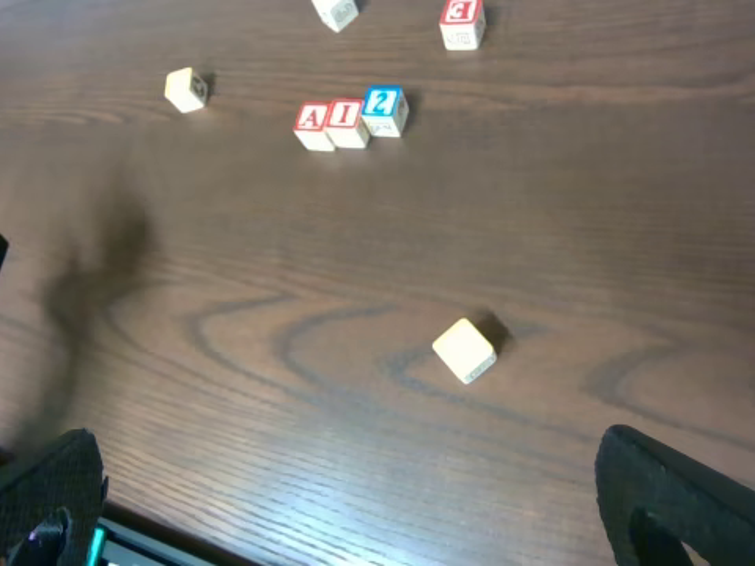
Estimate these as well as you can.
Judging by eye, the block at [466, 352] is 13 inches from the camera.
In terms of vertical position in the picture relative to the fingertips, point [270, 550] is further down.
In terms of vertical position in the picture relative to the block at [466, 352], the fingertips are further down.
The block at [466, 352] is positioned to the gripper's right.
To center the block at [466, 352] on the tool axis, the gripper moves 3 inches to the right and 4 inches down.
